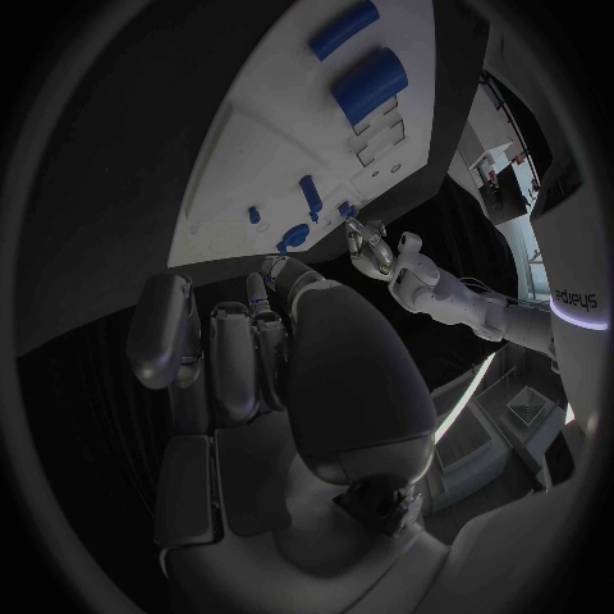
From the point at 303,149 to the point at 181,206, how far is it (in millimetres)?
141

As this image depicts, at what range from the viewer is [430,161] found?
0.286 m

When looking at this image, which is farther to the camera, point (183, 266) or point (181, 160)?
point (183, 266)

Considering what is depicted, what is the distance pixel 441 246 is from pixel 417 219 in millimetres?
314

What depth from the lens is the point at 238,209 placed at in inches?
7.02

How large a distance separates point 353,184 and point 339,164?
0.248ft

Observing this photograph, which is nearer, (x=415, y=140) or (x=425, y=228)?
(x=415, y=140)

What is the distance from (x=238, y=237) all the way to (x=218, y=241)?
0.035 meters

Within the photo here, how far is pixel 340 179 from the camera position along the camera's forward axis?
243 millimetres

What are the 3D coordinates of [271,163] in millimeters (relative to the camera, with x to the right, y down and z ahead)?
(-30, -111, 144)

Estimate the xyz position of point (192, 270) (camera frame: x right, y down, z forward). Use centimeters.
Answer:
(-20.3, -5.2, 27.6)

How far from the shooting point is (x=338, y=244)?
25.69 inches

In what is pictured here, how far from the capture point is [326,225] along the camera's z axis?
1.316ft

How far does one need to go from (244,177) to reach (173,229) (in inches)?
4.31

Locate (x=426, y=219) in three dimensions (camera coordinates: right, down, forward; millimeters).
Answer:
(1002, -562, 1111)

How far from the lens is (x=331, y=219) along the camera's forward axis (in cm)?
37.9

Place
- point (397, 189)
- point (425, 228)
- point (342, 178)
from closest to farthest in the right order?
1. point (342, 178)
2. point (397, 189)
3. point (425, 228)

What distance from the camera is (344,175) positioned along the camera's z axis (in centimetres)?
23.9

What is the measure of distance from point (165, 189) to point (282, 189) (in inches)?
5.10

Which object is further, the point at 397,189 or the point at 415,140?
the point at 397,189

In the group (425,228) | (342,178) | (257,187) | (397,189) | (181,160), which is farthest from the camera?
(425,228)

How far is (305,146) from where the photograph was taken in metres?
0.156

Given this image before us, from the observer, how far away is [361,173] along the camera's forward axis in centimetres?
24.2
